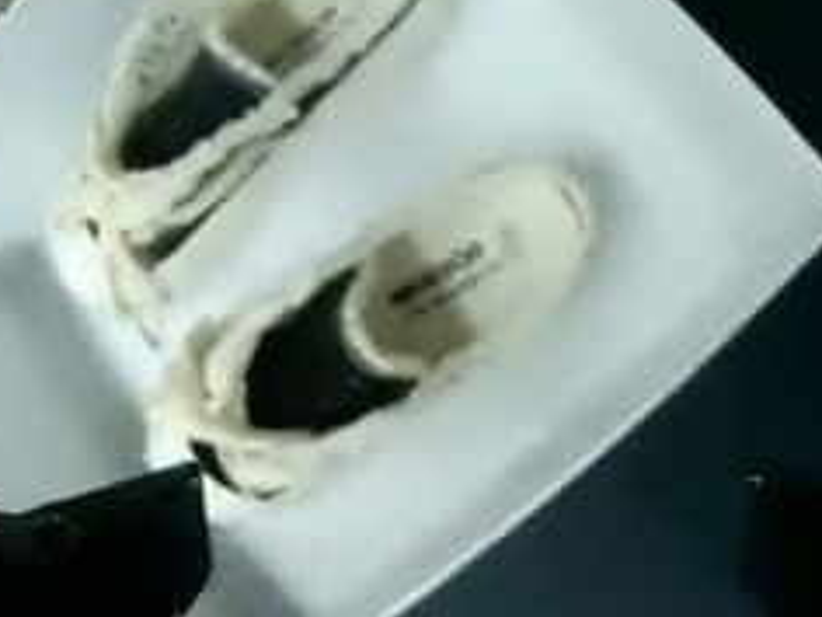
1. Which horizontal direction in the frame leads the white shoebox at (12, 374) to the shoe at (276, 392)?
Right
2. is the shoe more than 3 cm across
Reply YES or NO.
YES
